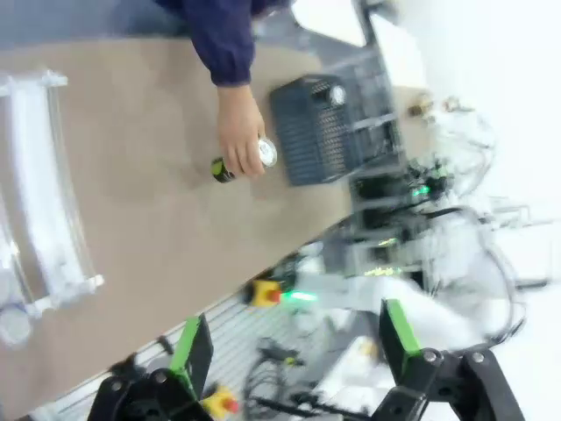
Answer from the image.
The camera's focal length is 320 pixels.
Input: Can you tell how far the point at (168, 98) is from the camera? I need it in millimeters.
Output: 596 millimeters
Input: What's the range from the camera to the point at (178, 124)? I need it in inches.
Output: 24.2 inches
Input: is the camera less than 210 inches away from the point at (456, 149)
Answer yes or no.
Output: Yes
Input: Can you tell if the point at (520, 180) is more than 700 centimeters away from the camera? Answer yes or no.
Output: No
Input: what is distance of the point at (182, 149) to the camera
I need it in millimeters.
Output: 628 millimeters
